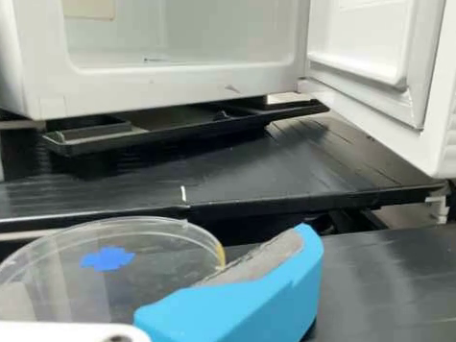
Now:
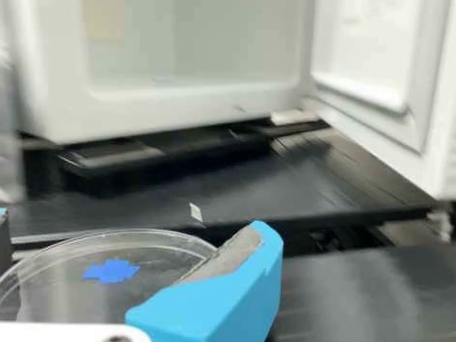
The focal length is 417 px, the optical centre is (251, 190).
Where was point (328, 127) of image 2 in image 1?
[324, 109]
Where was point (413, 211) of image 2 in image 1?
[411, 195]
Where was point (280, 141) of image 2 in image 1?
[276, 124]
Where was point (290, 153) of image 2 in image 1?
[285, 136]
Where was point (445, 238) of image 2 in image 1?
[443, 222]
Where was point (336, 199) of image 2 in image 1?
[331, 181]
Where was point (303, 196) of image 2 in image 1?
[297, 178]
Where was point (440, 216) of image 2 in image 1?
[438, 199]
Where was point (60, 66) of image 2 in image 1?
[41, 40]
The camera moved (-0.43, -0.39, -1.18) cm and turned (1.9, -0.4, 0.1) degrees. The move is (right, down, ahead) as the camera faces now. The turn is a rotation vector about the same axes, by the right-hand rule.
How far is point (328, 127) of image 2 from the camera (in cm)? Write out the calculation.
Same point in image 1: (324, 109)
Lens distortion: small
Corrected for the turn = (324, 109) rotated by (-1.9, 0.4, -0.1) degrees = (326, 123)
Disparity in y = 123 − 127 = -4 px, too small to triangulate
Depth by eye ≈ 49.9 cm
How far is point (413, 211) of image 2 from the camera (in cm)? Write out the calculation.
Same point in image 1: (411, 195)
Lens distortion: small
Corrected for the turn = (411, 195) rotated by (-1.9, 0.4, -0.1) degrees = (415, 209)
Disparity in x = 415 − 413 = 2 px, too small to triangulate
Depth by eye ≈ 31.4 cm
